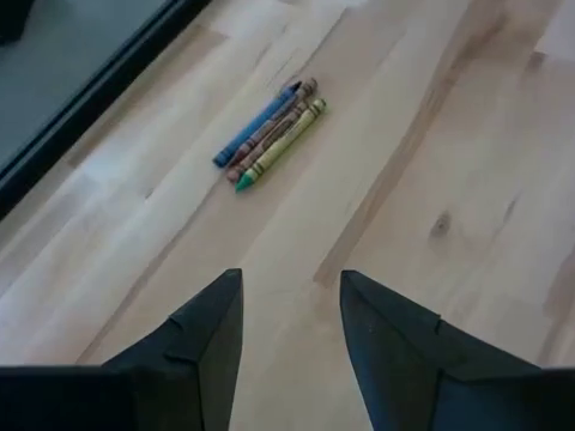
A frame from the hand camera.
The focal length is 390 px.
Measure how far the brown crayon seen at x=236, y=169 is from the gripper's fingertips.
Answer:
roughly 0.169 metres
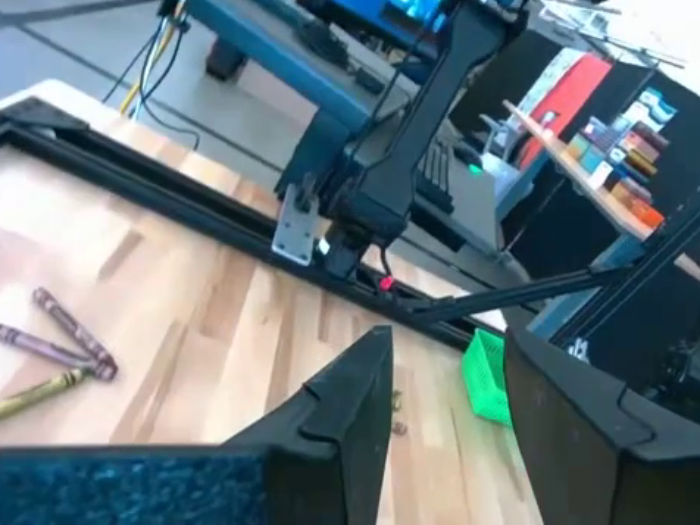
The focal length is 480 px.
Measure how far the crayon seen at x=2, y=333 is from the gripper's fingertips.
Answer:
roughly 0.376 metres
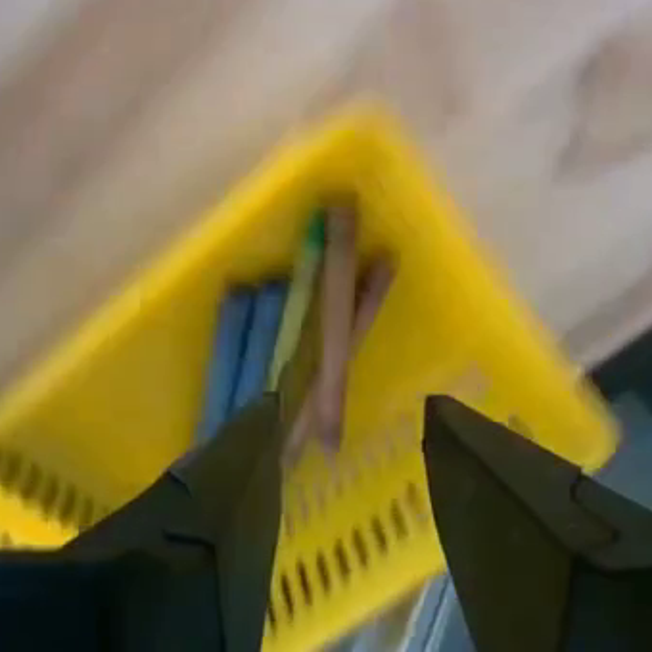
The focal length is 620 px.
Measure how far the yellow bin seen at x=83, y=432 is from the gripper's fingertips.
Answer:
roughly 0.117 metres
